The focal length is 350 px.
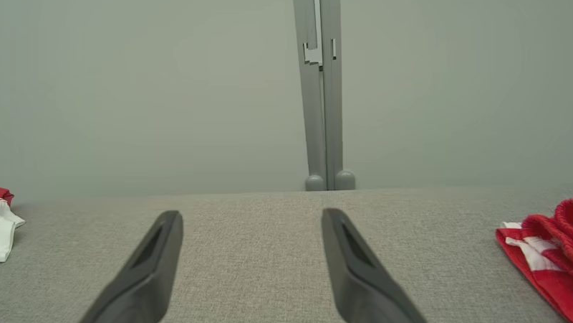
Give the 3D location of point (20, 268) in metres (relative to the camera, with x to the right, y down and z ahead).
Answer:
(-0.277, 0.110, 0.325)

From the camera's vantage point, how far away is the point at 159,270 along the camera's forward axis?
0.080 meters

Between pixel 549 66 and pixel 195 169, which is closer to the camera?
pixel 549 66

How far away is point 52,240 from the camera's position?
1.214 feet

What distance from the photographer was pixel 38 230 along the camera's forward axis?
39.6cm

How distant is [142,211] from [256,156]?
32.1 cm

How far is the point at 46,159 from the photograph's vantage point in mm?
735

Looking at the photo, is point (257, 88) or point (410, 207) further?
point (257, 88)

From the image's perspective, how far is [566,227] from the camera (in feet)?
0.879

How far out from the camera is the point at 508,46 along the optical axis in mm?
600

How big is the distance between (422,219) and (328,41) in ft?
1.222

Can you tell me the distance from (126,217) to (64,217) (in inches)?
3.89

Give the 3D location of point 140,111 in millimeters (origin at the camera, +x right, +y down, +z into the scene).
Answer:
(-290, -100, 679)

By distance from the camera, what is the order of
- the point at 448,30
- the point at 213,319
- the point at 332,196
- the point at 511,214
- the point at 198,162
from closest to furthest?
the point at 213,319 → the point at 511,214 → the point at 332,196 → the point at 448,30 → the point at 198,162

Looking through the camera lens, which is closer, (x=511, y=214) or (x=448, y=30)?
(x=511, y=214)

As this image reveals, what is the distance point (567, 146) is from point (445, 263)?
52.4 centimetres

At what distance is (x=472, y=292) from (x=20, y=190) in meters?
0.934

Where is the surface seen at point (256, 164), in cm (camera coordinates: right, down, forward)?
(-6.0, 0.7, 71.5)

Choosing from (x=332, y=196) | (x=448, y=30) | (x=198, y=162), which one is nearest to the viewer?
(x=332, y=196)

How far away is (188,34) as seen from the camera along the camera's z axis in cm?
61.9

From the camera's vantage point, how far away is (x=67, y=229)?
0.392m

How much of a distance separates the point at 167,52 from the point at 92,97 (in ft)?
0.619

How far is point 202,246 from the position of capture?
0.333 m
